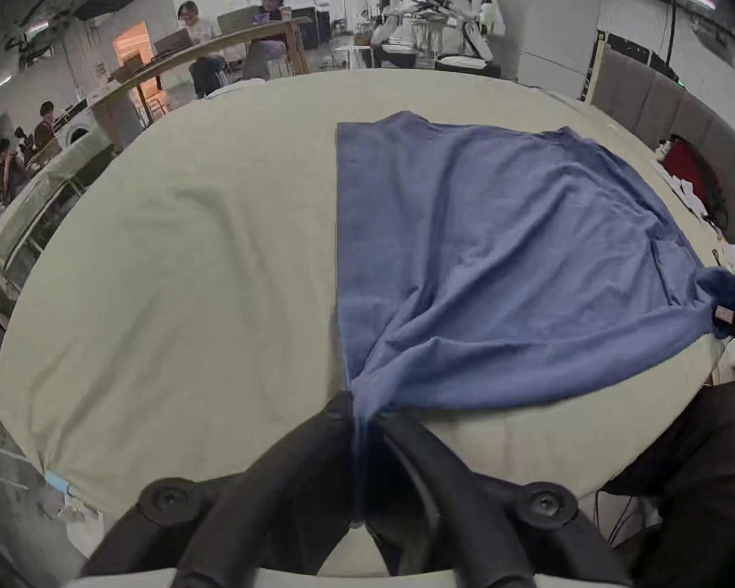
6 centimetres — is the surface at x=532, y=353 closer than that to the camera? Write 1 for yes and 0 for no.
0
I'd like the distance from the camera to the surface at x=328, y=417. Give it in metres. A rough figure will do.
Around 0.09 metres
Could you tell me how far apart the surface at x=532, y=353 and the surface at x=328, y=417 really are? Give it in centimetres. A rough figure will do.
Around 14 centimetres
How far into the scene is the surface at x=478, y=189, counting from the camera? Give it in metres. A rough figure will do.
Around 0.27 metres
